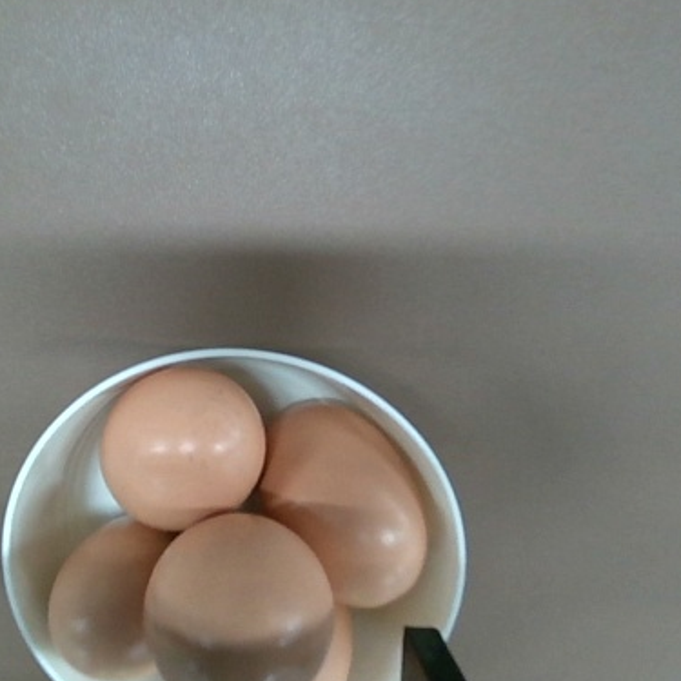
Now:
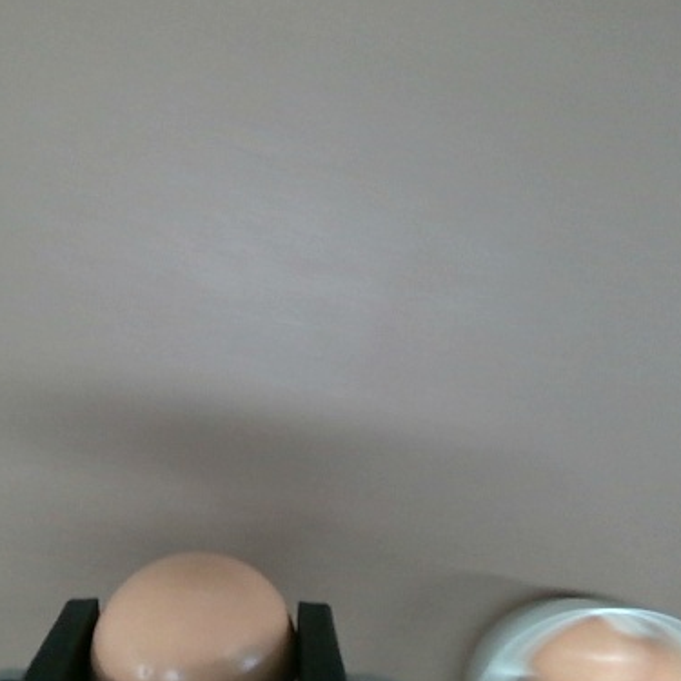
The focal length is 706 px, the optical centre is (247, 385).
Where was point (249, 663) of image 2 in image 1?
moved
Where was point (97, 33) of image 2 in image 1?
out of view
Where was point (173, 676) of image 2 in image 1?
moved
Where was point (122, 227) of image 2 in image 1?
out of view
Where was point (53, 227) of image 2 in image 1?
out of view
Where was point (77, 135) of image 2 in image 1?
out of view
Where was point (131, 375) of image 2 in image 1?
out of view
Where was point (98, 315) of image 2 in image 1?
out of view
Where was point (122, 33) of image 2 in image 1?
out of view
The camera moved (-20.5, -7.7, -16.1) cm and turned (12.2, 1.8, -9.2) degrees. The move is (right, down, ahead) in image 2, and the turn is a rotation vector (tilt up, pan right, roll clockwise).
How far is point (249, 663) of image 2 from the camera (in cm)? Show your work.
Match in image 1: it moved, so can't triangulate
Estimated depth ≈ 12.9 cm
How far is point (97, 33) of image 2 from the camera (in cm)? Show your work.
Match in image 1: out of view, so can't triangulate
Estimated depth ≈ 36.0 cm
